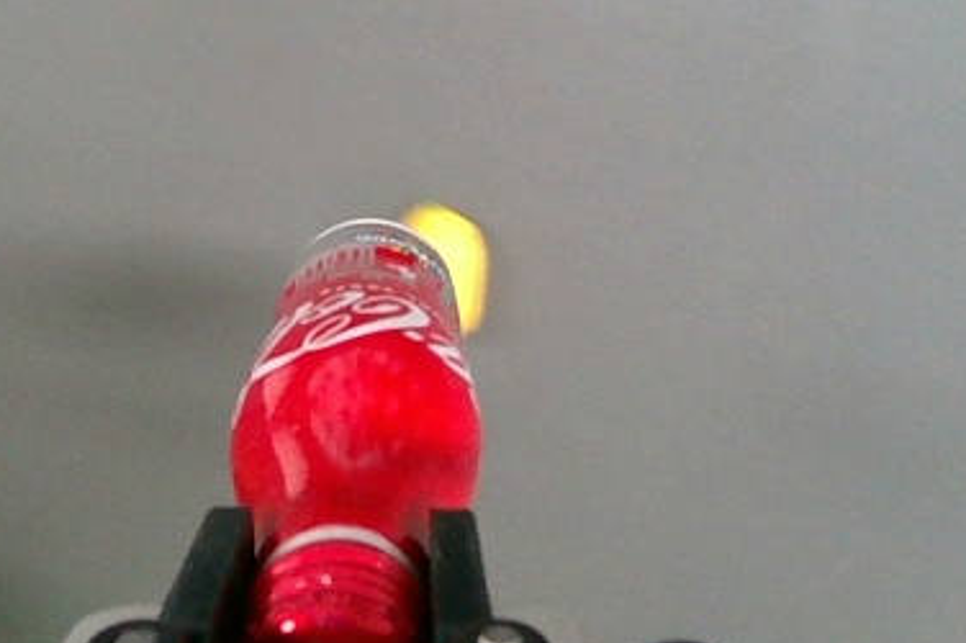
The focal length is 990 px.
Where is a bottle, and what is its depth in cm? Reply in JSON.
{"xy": [358, 415], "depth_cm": 16.8}
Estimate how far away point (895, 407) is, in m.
0.627
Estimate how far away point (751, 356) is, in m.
0.625
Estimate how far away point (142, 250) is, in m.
0.632
